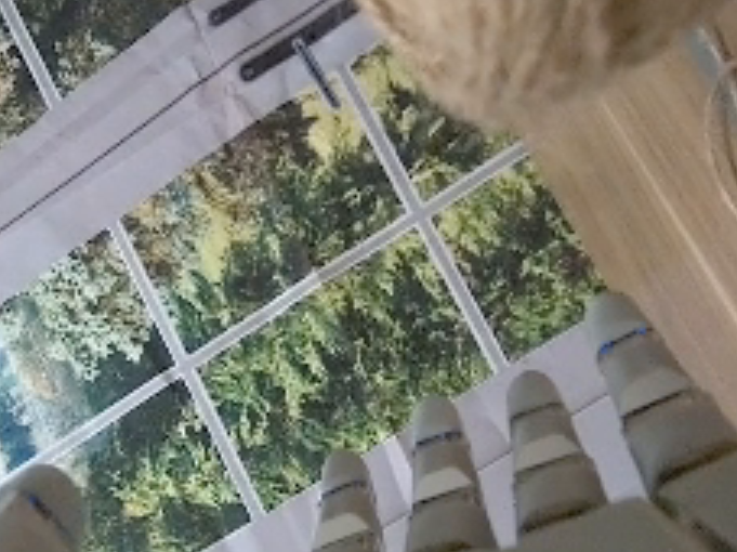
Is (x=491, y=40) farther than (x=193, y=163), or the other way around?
(x=193, y=163)

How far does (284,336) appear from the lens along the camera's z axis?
52.2 centimetres

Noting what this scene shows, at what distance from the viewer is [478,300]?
20.39 inches

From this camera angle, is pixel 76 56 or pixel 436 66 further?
pixel 76 56

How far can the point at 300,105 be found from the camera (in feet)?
1.781

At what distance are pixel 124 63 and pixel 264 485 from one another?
0.314m

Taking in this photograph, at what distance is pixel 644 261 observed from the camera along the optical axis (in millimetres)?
409

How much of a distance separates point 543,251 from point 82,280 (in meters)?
0.341

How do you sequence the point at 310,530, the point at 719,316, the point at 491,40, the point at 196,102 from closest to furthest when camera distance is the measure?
the point at 491,40, the point at 719,316, the point at 310,530, the point at 196,102

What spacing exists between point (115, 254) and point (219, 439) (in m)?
0.153

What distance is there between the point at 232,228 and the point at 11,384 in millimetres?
208

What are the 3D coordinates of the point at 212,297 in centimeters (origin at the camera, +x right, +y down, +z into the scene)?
(-11.7, 1.6, 53.0)

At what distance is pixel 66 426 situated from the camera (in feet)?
1.728

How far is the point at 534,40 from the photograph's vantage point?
70 millimetres

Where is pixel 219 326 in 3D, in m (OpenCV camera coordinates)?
(-0.112, 0.036, 0.526)

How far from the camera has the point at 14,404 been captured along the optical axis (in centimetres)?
53.4

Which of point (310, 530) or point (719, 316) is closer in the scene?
point (719, 316)

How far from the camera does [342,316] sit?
521 millimetres

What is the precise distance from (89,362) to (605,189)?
1.231 feet

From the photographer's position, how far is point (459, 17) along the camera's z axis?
71 millimetres

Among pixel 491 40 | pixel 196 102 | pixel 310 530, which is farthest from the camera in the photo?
pixel 196 102

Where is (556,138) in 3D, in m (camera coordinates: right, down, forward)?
(0.109, -0.072, 0.453)

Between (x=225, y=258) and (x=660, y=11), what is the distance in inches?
18.92
